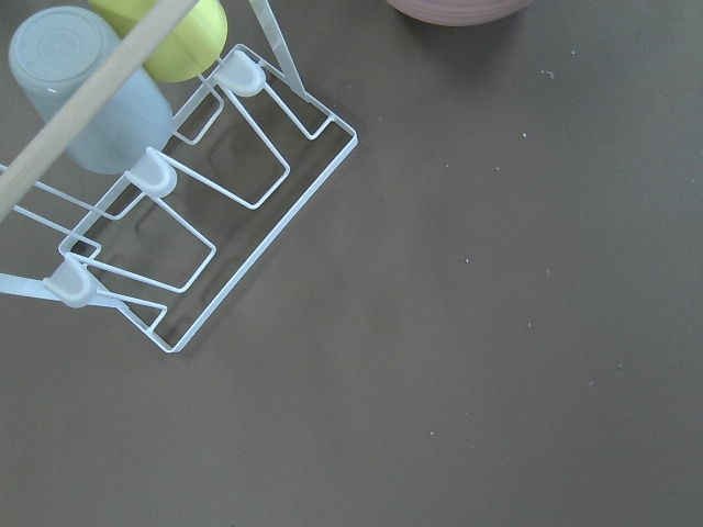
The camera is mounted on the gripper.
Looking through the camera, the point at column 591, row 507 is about 35.9cm away.
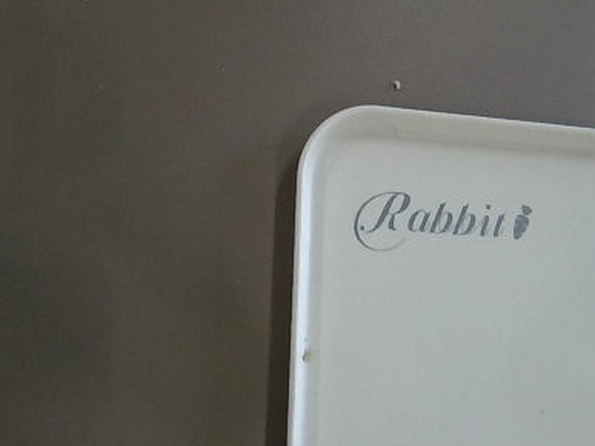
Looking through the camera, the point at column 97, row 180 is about 30.0cm away.
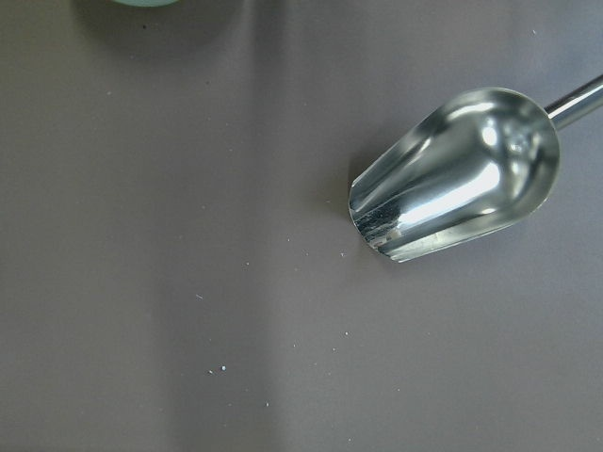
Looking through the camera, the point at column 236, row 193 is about 34.3cm away.
